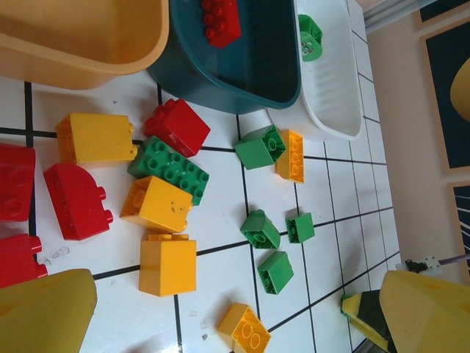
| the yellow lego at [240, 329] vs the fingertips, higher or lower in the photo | lower |
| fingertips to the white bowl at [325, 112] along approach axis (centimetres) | 39 |
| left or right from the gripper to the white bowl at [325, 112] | right |
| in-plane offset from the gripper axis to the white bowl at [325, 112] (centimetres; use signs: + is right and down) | (14, 4) |
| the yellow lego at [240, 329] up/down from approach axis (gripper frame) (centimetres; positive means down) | 17 |
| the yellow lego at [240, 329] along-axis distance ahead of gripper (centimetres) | 11 |
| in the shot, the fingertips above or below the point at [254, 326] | above |
